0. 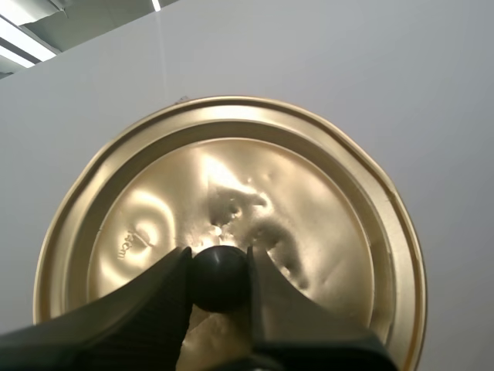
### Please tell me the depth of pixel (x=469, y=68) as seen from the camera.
378 millimetres

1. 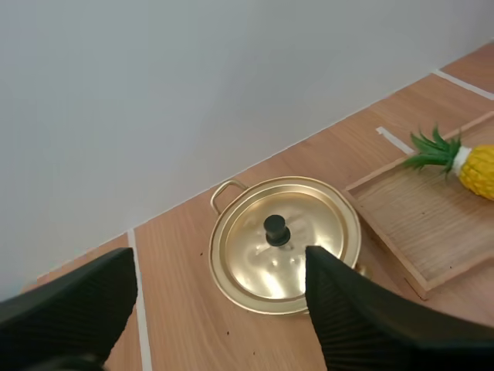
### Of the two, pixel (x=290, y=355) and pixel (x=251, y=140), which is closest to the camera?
pixel (x=290, y=355)

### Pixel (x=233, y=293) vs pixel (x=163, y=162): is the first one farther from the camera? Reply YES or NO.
NO

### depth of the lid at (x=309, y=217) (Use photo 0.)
142 millimetres

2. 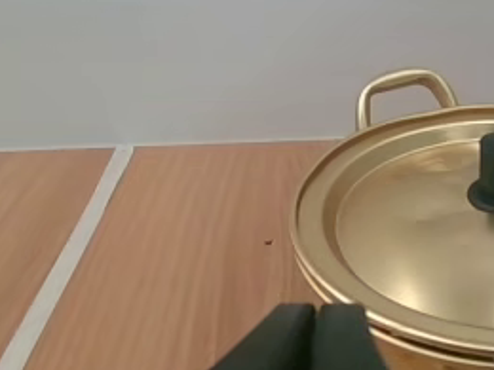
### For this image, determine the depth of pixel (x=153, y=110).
503 millimetres

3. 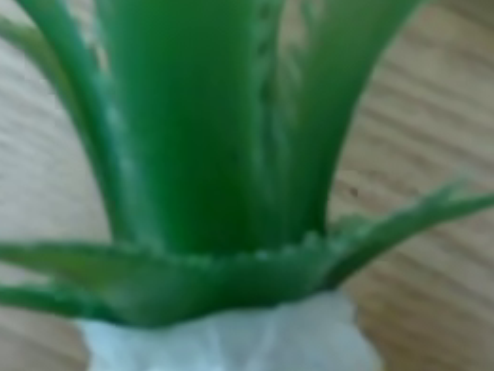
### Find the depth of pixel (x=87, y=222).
127 millimetres

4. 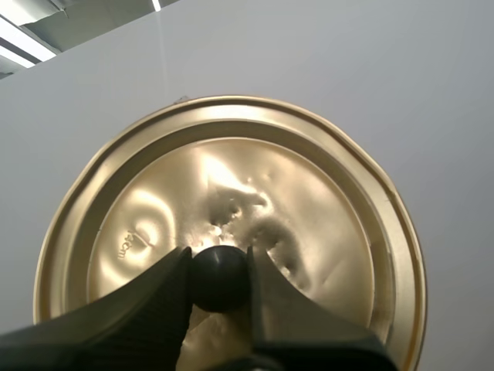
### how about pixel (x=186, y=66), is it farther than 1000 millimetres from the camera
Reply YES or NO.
NO

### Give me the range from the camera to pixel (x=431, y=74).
381 millimetres

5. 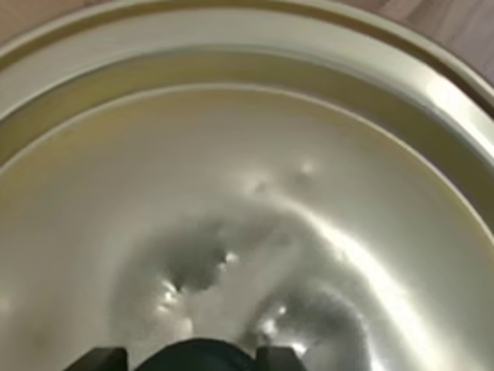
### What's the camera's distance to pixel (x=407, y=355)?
143 millimetres

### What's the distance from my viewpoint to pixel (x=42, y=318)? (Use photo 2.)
377 millimetres

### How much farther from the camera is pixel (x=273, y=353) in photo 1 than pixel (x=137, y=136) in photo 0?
176 millimetres

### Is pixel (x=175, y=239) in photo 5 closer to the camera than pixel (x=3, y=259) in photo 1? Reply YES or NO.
YES

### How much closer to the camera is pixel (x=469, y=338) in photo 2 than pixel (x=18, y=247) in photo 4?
171 millimetres

